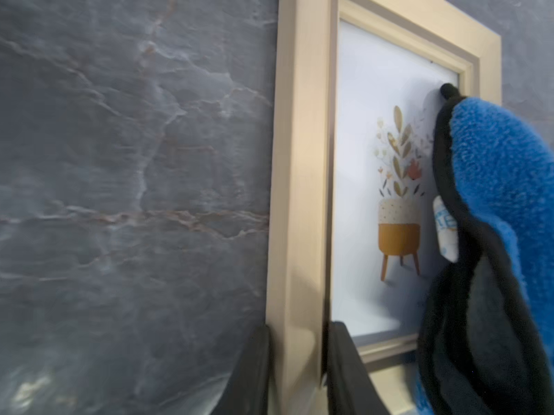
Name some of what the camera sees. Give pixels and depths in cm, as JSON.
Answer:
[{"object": "cloth", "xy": [517, 215], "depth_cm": 8.7}]

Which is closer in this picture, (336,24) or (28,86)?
(28,86)

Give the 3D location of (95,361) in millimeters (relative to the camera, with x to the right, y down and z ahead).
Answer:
(-61, 49, 83)

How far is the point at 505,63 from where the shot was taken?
0.172 m

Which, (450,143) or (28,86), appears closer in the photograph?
(28,86)

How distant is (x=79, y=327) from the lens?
8.2 centimetres

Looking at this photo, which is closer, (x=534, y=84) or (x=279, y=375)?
(x=279, y=375)

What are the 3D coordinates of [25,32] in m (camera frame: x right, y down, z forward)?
(-0.080, -0.053, 0.078)

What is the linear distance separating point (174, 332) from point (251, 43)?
11.6 cm

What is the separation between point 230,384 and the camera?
0.228ft

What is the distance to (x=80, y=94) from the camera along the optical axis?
0.272 feet

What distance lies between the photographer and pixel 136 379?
0.087 m

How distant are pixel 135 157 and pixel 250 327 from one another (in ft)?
0.255

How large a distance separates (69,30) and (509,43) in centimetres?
28.2

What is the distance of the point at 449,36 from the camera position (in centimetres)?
13.3

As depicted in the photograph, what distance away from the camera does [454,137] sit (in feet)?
0.335

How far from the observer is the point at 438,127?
109 millimetres

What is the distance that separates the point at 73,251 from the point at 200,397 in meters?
0.068
